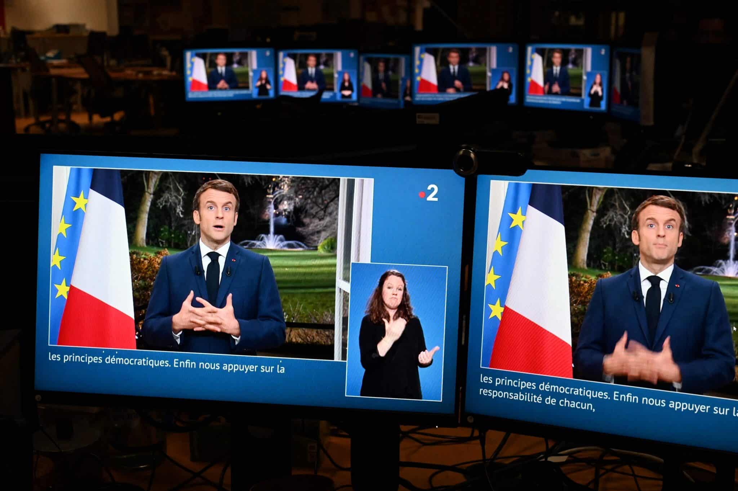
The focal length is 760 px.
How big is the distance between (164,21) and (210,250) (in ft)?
35.9

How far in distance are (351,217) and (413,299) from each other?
0.15 metres

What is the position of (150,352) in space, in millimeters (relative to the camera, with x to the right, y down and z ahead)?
(-332, 162, 1162)

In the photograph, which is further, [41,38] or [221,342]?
[41,38]

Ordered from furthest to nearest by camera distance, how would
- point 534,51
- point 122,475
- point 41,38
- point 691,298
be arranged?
point 41,38, point 534,51, point 122,475, point 691,298

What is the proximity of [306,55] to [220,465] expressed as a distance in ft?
14.5

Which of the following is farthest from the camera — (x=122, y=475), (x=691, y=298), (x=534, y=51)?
(x=534, y=51)

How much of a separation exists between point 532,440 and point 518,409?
1.35 feet

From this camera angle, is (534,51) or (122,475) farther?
(534,51)

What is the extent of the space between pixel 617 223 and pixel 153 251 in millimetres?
676

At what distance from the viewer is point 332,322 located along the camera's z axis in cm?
113

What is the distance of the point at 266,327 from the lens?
3.74 feet

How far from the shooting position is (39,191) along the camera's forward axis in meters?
1.15

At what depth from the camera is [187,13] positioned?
36.1 feet

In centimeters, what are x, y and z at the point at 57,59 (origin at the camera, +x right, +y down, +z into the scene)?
(-422, -253, 1034)

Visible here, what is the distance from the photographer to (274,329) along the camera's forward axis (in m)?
1.14

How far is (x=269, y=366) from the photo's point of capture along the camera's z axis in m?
1.15

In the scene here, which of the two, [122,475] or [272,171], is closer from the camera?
[272,171]

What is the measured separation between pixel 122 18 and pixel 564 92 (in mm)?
8964

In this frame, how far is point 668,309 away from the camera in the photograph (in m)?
1.04

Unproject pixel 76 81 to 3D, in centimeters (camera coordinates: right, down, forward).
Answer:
(-382, -214, 998)

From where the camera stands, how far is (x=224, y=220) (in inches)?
44.8

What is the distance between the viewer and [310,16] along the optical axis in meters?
10.7
